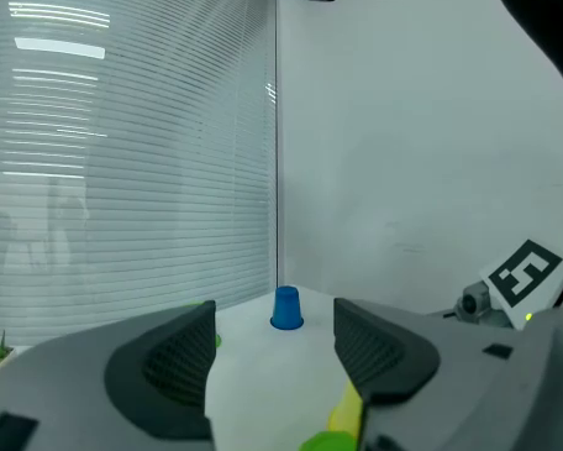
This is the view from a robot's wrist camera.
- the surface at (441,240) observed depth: 14.2 in
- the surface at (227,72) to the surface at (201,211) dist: 18.2 in
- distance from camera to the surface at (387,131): 16.7 in
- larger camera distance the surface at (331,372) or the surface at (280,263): the surface at (280,263)
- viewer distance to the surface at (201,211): 18.0 in
